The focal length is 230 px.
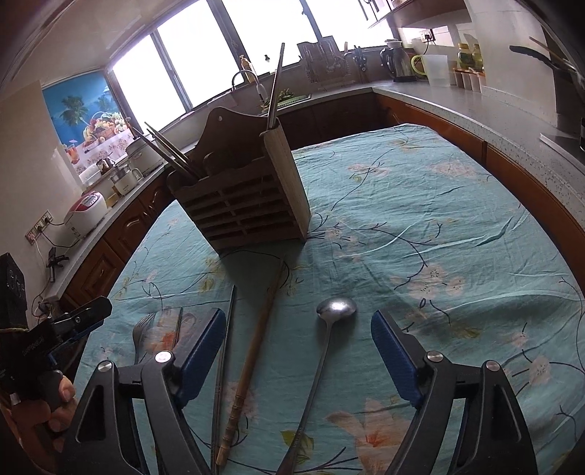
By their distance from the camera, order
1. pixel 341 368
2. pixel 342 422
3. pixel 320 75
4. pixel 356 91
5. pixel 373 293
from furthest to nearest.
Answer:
pixel 320 75 > pixel 356 91 > pixel 373 293 > pixel 341 368 > pixel 342 422

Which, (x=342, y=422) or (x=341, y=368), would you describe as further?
(x=341, y=368)

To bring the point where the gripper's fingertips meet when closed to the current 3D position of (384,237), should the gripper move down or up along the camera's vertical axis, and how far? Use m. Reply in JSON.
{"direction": "up", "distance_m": 0.049}

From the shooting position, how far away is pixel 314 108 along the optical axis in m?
0.981

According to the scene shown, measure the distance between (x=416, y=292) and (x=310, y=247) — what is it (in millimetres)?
127

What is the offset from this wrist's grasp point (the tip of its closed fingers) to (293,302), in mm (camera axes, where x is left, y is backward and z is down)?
(4, -77, 13)

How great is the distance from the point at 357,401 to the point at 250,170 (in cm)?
21.6

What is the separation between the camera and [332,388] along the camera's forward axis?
0.139m

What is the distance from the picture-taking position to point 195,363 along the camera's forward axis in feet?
0.231

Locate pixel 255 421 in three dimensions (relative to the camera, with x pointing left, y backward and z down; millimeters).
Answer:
(32, -134, 131)

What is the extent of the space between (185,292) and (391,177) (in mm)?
329

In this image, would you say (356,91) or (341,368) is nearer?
(341,368)

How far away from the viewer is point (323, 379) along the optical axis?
14.6 centimetres

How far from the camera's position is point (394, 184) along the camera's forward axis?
0.931ft

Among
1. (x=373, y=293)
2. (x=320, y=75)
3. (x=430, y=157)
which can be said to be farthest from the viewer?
(x=320, y=75)

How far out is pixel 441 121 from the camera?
0.397m

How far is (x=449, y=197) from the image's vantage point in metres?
0.226

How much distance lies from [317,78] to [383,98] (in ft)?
2.016

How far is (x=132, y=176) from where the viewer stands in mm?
1132

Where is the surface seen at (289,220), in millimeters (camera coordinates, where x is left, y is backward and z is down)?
(8, -244, -33)

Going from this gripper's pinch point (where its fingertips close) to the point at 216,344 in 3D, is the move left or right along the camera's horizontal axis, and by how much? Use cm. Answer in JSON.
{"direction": "left", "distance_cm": 3.8}

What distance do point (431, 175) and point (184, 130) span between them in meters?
1.938

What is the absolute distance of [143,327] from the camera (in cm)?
24.8

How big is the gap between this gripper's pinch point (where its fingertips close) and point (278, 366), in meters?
0.069

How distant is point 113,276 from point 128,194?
57.4 cm

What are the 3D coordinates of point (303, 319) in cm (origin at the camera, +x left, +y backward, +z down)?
(-0.6, -19.0, 6.0)

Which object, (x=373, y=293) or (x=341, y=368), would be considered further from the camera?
(x=373, y=293)
